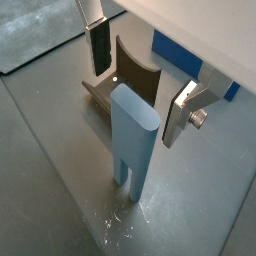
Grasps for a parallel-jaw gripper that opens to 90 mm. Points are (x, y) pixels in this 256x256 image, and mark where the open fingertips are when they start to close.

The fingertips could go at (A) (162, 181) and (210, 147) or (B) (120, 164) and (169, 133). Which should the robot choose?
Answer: B

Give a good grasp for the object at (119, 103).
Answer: [[96, 134], [164, 123]]

